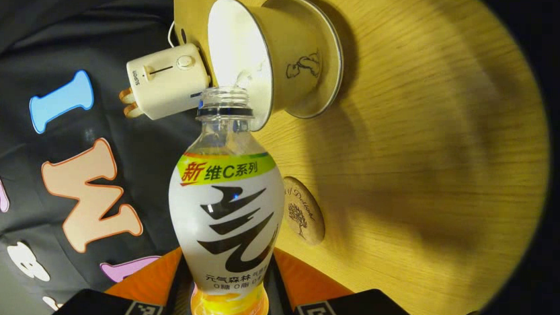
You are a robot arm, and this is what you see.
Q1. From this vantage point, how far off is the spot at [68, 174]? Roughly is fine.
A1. Approximately 45 centimetres.

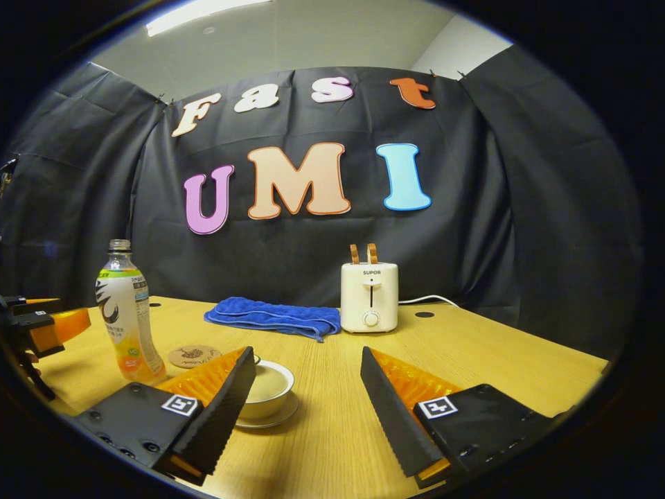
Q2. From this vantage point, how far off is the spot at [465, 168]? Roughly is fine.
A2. Approximately 67 centimetres.

